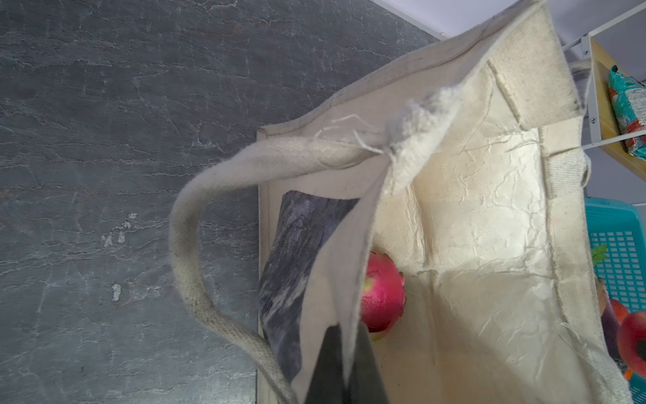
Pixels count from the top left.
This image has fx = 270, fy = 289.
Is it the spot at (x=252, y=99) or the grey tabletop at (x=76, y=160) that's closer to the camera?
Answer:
The grey tabletop at (x=76, y=160)
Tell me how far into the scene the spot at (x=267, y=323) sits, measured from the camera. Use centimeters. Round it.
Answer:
17cm
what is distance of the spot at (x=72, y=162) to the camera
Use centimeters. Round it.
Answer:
28cm
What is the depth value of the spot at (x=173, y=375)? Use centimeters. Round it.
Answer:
28cm
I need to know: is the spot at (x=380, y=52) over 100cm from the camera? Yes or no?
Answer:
No
